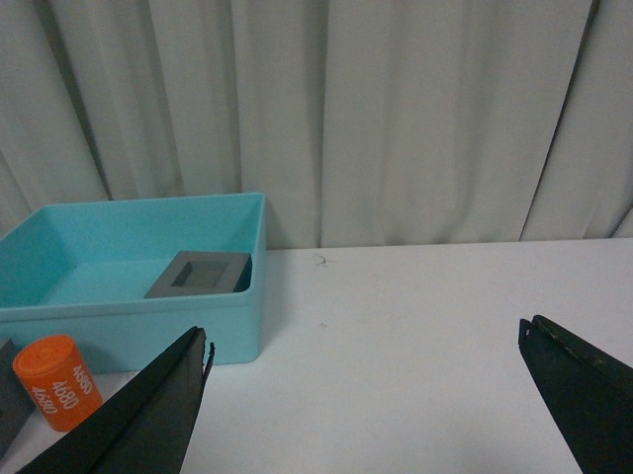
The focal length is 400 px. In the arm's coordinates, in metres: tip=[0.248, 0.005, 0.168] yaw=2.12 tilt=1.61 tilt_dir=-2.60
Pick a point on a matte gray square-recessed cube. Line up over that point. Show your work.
Matte gray square-recessed cube: at (194, 272)
Spot straight below the gripper: below the image
Error right in the image ≈ -0.157 m
Error up in the image ≈ 0.309 m
Image right, in the arm's axes = (cos(yaw), sin(yaw)) = (cos(2.12), sin(2.12)) = (-0.522, 0.853)
Image up, in the arm's axes = (-sin(yaw), cos(yaw)) = (-0.853, -0.522)
Move = error right × image right + error up × image up = -0.157 × (-0.522, 0.853) + 0.309 × (-0.853, -0.522) = (-0.182, -0.295) m
Goal = tip + move = (0.248, 0.005) + (-0.182, -0.295) = (0.066, -0.290) m
Distance to move = √((-0.182)² + (-0.295)²) = 0.347 m
Lined up already (within 0.02 m)? 0.347 ≥ 0.02, so no
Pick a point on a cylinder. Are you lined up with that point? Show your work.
Cylinder: at (49, 365)
Spot straight below the gripper: below the image
Error right in the image ≈ -0.240 m
Error up in the image ≈ 0.164 m
Image right, in the arm's axes = (cos(yaw), sin(yaw)) = (cos(2.12), sin(2.12)) = (-0.522, 0.853)
Image up, in the arm's axes = (-sin(yaw), cos(yaw)) = (-0.853, -0.522)
Move = error right × image right + error up × image up = -0.240 × (-0.522, 0.853) + 0.164 × (-0.853, -0.522) = (-0.015, -0.290) m
Goal = tip + move = (0.248, 0.005) + (-0.015, -0.290) = (0.233, -0.285) m
Distance to move = √((-0.015)² + (-0.290)²) = 0.290 m
Lined up (within 0.02 m)? 0.290 ≥ 0.02, so no
